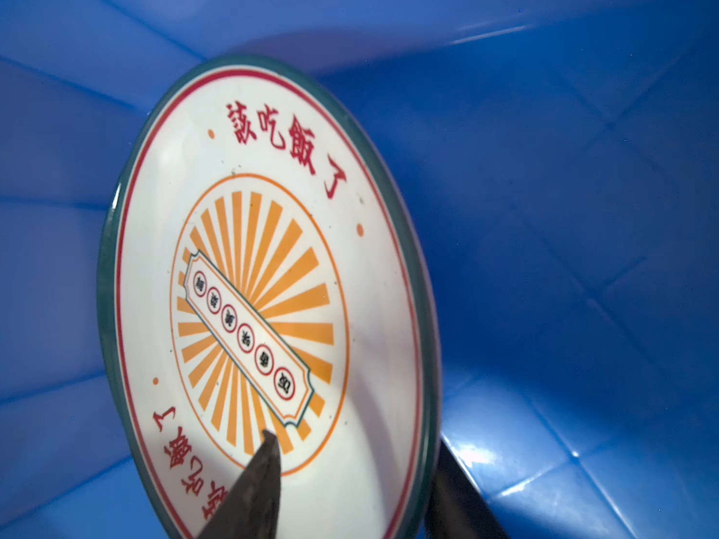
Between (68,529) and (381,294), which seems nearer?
(381,294)

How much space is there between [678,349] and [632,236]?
0.106 ft

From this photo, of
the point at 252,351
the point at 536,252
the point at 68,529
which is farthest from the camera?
the point at 68,529

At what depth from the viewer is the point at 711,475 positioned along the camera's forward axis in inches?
3.69

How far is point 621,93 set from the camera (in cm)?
9.7

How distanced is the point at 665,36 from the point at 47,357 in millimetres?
286

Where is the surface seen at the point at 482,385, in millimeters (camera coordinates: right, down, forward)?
(45, 40, 120)

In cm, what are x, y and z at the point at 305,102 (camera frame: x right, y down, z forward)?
(-1.6, -4.5, 9.2)

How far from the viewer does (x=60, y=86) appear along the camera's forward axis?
162mm

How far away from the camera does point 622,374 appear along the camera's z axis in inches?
3.99

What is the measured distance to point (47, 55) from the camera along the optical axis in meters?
0.144

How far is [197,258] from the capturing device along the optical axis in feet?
0.501

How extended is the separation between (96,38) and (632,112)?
198mm

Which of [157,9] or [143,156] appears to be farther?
[143,156]

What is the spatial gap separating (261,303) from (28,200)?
13.7cm

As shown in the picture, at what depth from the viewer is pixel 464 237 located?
0.120 m

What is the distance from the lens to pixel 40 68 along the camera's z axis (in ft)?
0.503

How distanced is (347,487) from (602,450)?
0.081 meters

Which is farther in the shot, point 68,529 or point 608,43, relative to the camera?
point 68,529

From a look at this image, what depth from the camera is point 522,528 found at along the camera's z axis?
117 millimetres

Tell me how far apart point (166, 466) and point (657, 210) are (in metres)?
0.224

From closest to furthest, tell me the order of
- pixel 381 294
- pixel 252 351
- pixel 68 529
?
1. pixel 381 294
2. pixel 252 351
3. pixel 68 529

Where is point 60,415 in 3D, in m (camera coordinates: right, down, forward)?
(-0.167, 0.077, 0.178)
